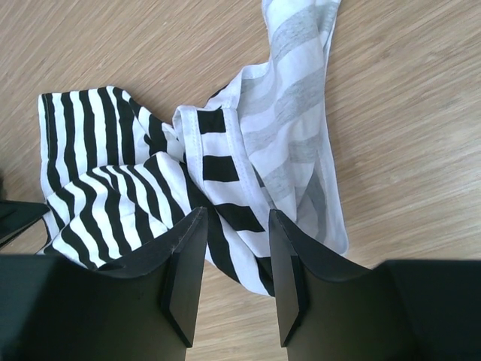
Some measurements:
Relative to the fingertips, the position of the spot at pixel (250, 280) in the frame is lower.
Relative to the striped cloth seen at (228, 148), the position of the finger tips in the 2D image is lower.
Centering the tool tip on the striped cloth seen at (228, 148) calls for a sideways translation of 0.3 inches left.
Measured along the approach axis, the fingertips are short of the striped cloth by 3.1 inches.
